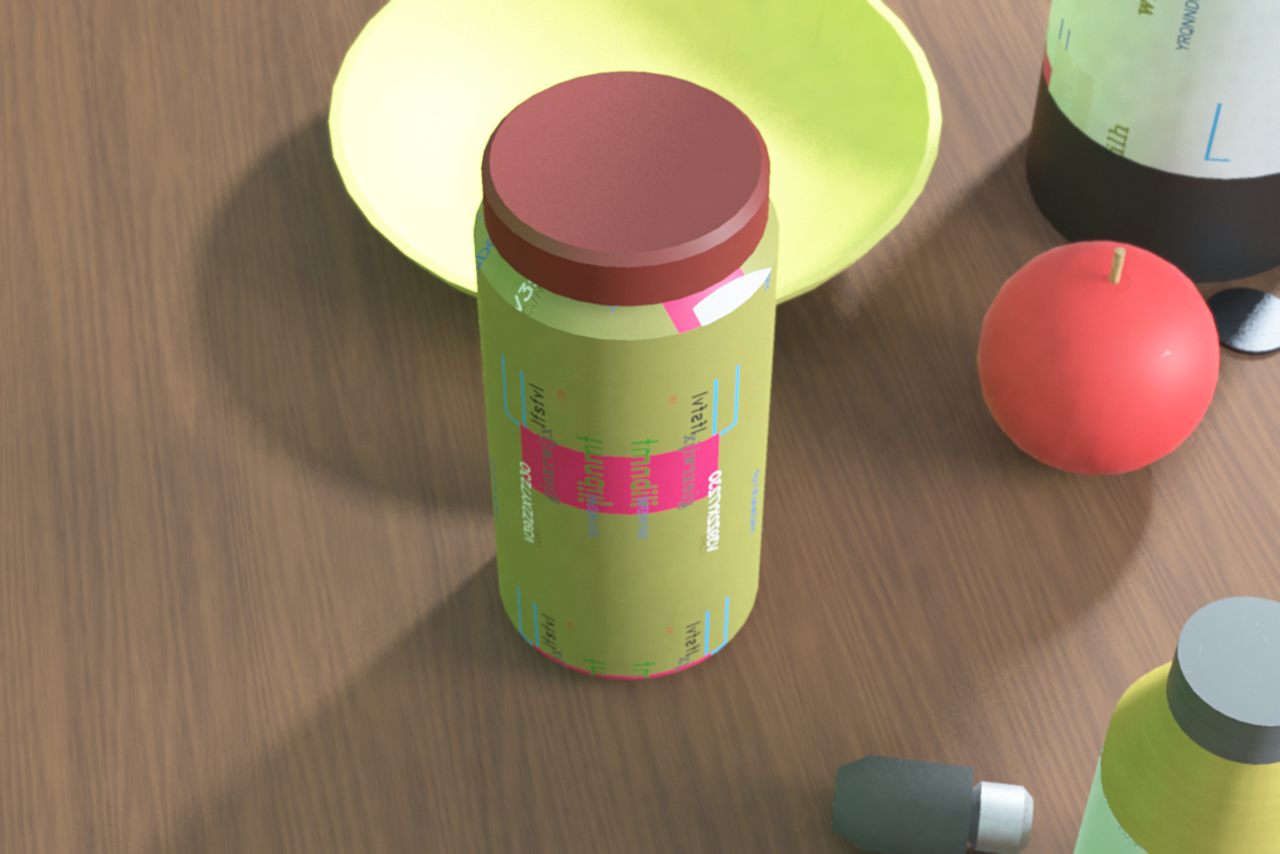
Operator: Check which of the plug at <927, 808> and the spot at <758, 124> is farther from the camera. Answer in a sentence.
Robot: Depth comparison of the plug at <927, 808> and the spot at <758, 124>: the farther is the spot at <758, 124>.
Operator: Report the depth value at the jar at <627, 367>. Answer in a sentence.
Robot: The jar at <627, 367> sits 465 millimeters from the camera.
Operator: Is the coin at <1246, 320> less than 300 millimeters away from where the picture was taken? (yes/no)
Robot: no
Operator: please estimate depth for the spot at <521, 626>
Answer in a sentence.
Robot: The range from the camera to the spot at <521, 626> is 553 millimeters.
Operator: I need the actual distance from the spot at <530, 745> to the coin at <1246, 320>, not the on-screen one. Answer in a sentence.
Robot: distance from the spot at <530, 745> to the coin at <1246, 320> is roughly 239 millimeters
